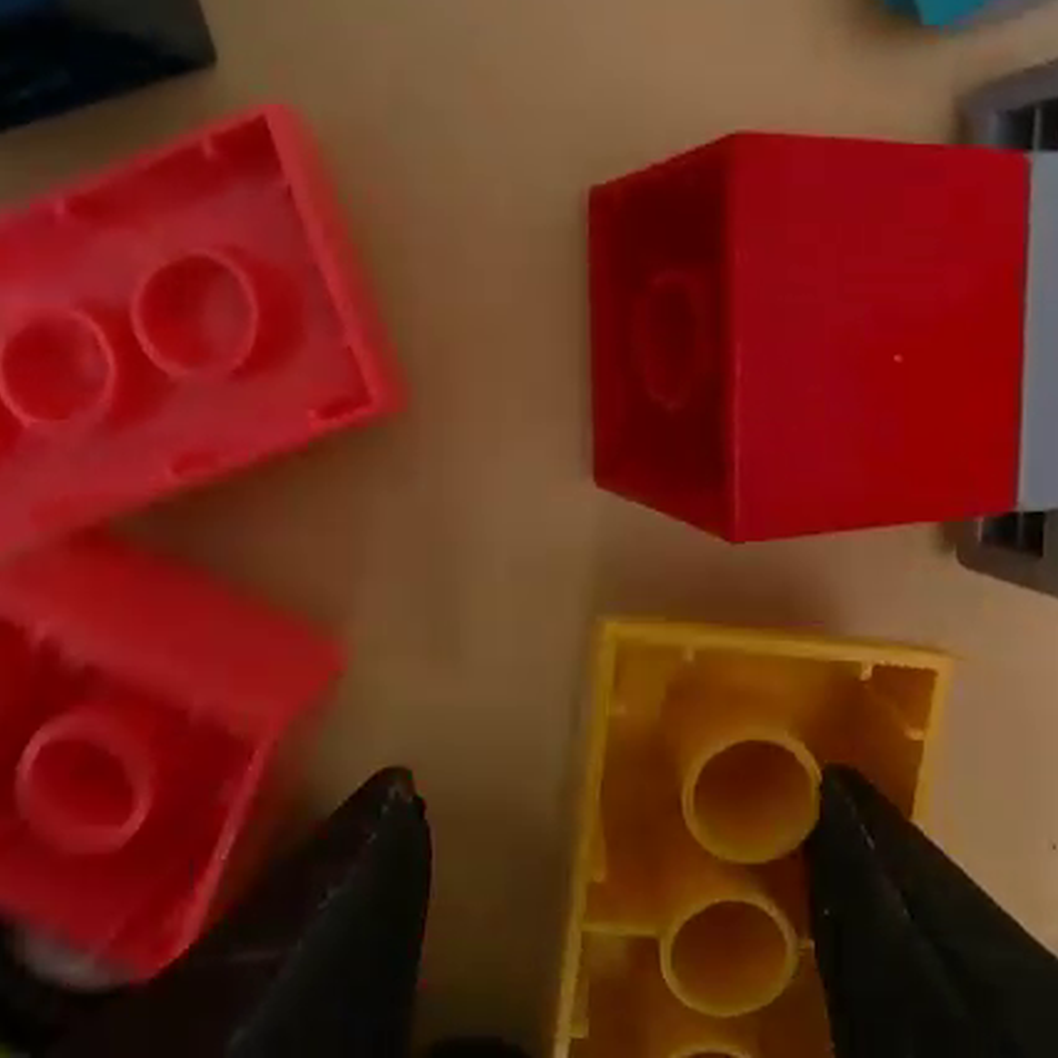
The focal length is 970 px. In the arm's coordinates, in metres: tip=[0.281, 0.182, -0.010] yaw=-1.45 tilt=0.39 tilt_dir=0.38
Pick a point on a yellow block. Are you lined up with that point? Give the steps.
Yellow block: pixel (629, 699)
Spot straight below the gripper: (616, 807)
Offset right in the picture: about 0.001 m
Offset up in the picture: about 0.011 m
Picture right, in the arm's axes = (cos(yaw), sin(yaw)) = (cos(-1.45), sin(-1.45)) = (0.121, -0.993)
Picture up, in the arm's axes = (-sin(yaw), cos(yaw)) = (0.993, 0.121)
Move = offset right * picture right + offset up * picture up = 0.001 * (0.121, -0.993) + 0.011 * (0.993, 0.121) = (0.011, 0.000) m
Target = tip + move = (0.281, 0.182) + (0.011, 0.000) = (0.292, 0.182) m
Length of the move = sqrt(0.011^2 + 0.000^2) = 0.011 m
Lined up (within 0.02 m)? 0.011 < 0.02, so yes
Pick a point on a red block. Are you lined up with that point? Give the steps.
Red block: pixel (885, 336)
Spot straight below the gripper: (616, 807)
Offset right in the picture: about 0.024 m
Offset up in the picture: about 0.046 m
Picture right, in the arm's axes = (cos(yaw), sin(yaw)) = (cos(-1.45), sin(-1.45)) = (0.121, -0.993)
Picture up, in the arm's axes = (-sin(yaw), cos(yaw)) = (0.993, 0.121)
Move = offset right * picture right + offset up * picture up = 0.024 * (0.121, -0.993) + 0.046 * (0.993, 0.121) = (0.049, -0.018) m
Target = tip + move = (0.281, 0.182) + (0.049, -0.018) = (0.330, 0.164) m
Length of the move = sqrt(0.049^2 + (-0.018)^2) = 0.052 m
Lined up (within 0.02 m)? 0.052 >= 0.02, so no
